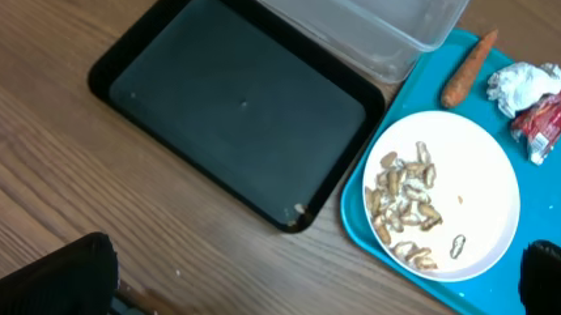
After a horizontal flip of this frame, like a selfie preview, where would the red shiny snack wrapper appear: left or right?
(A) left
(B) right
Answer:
A
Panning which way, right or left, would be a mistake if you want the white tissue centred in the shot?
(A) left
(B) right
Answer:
A
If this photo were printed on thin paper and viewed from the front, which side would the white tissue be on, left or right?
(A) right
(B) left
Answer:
A
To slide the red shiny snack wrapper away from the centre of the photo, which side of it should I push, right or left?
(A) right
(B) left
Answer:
B
